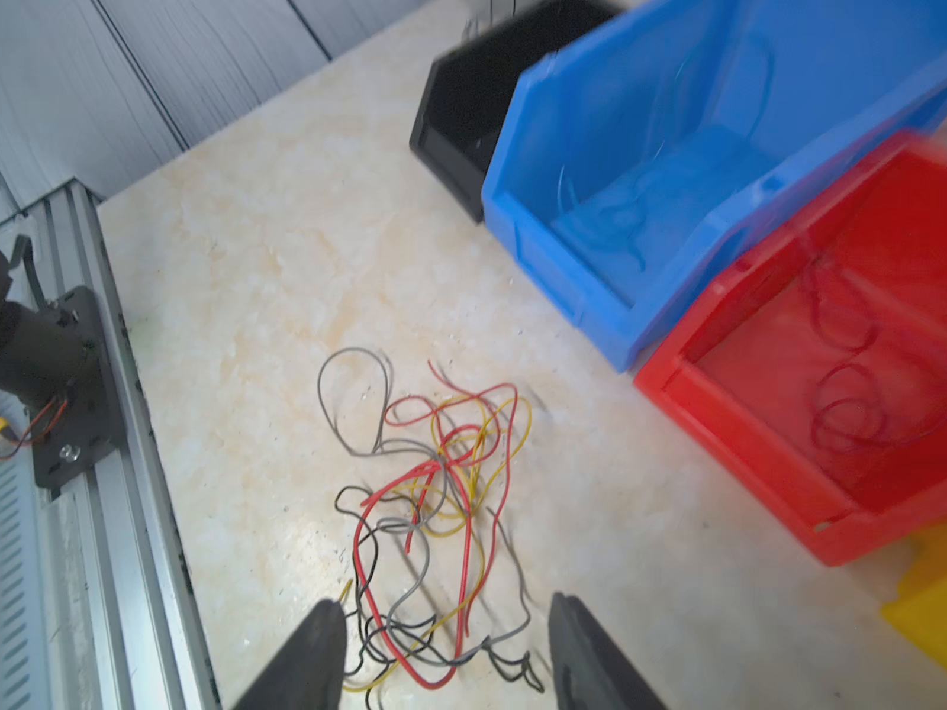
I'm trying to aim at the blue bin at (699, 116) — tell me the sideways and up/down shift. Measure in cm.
20 cm right and 12 cm up.
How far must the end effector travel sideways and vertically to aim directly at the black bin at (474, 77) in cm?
2 cm right and 15 cm up in the end effector's frame.
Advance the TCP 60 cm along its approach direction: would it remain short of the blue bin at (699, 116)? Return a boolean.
False
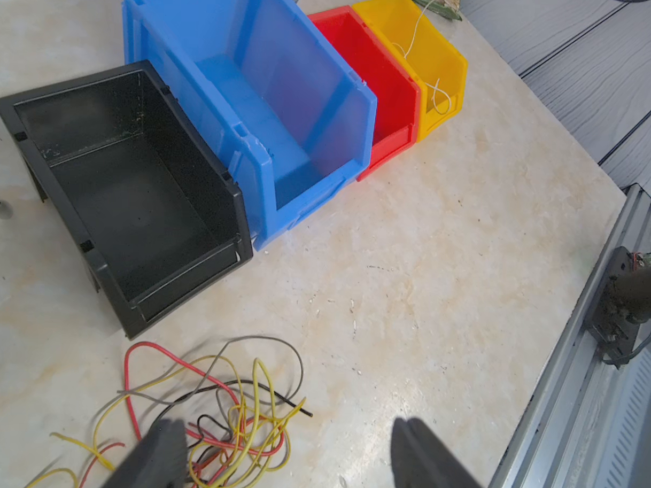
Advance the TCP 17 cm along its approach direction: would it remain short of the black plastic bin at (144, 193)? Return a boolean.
True
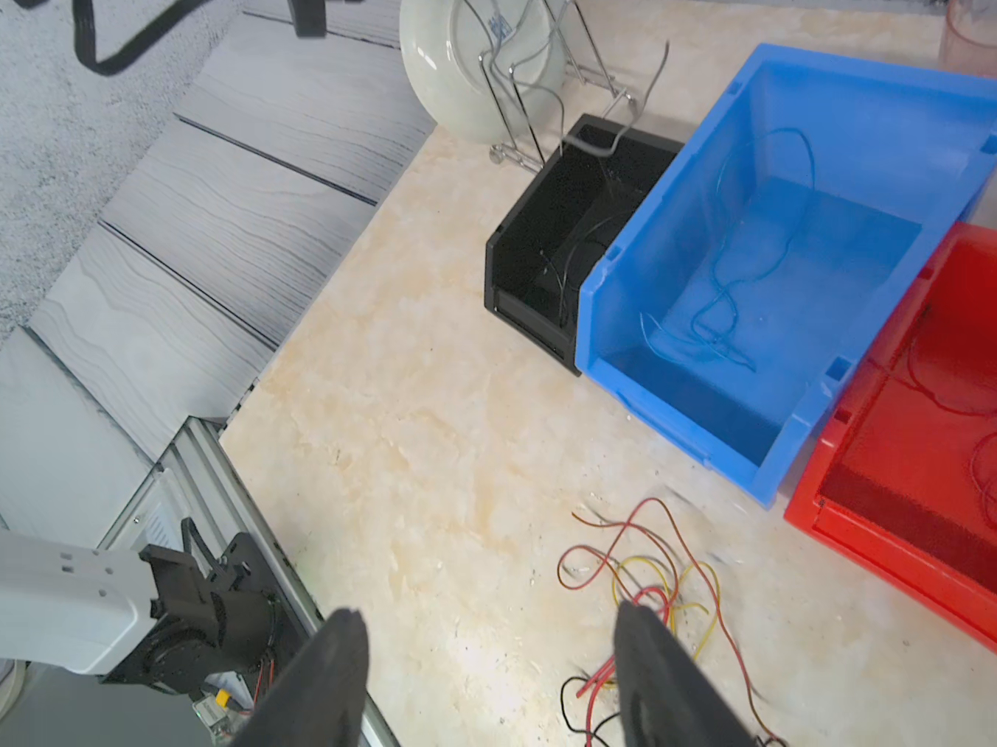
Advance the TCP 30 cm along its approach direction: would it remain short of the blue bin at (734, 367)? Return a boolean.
False
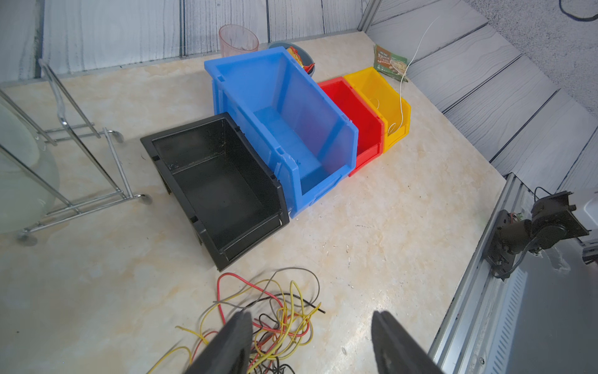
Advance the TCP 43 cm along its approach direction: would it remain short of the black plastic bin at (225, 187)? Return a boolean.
False
